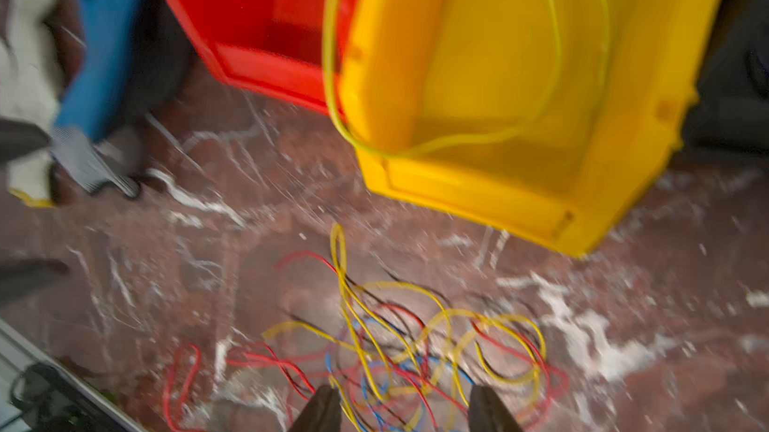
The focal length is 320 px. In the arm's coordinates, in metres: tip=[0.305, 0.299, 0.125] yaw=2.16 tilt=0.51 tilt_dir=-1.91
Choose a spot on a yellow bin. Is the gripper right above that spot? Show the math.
Yellow bin: at (448, 63)
Going straight down, the gripper lands at: (461, 290)
Offset right in the image ≈ -0.010 m
Offset up in the image ≈ 0.133 m
Image right, in the arm's axes = (cos(yaw), sin(yaw)) = (cos(2.16), sin(2.16)) = (-0.556, 0.831)
Image up, in the arm's axes = (-sin(yaw), cos(yaw)) = (-0.831, -0.556)
Move = offset right × image right + offset up × image up = -0.010 × (-0.556, 0.831) + 0.133 × (-0.831, -0.556) = (-0.105, -0.082) m
Target = tip + move = (0.305, 0.299) + (-0.105, -0.082) = (0.200, 0.217) m
Distance to move = √((-0.105)² + (-0.082)²) = 0.133 m
Lined up (within 0.02 m)? 0.133 ≥ 0.02, so no
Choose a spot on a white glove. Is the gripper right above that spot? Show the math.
White glove: at (27, 77)
Going straight down, the gripper lands at: (461, 290)
Offset right in the image ≈ -0.402 m
Offset up in the image ≈ 0.158 m
Image right, in the arm's axes = (cos(yaw), sin(yaw)) = (cos(2.16), sin(2.16)) = (-0.556, 0.831)
Image up, in the arm's axes = (-sin(yaw), cos(yaw)) = (-0.831, -0.556)
Move = offset right × image right + offset up × image up = -0.402 × (-0.556, 0.831) + 0.158 × (-0.831, -0.556) = (0.092, -0.422) m
Target = tip + move = (0.305, 0.299) + (0.092, -0.422) = (0.397, -0.123) m
Distance to move = √(0.092² + (-0.422)²) = 0.432 m
Lined up (within 0.02 m)? 0.432 ≥ 0.02, so no
